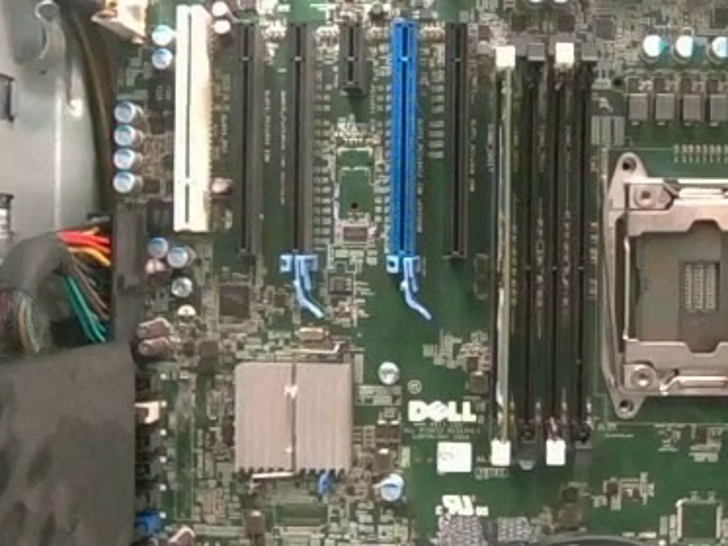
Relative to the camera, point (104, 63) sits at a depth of 31.1 cm.
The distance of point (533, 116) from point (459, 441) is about 13.2 cm.
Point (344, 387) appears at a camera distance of 30.5 cm.
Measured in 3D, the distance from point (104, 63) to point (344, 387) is 15.8 cm.
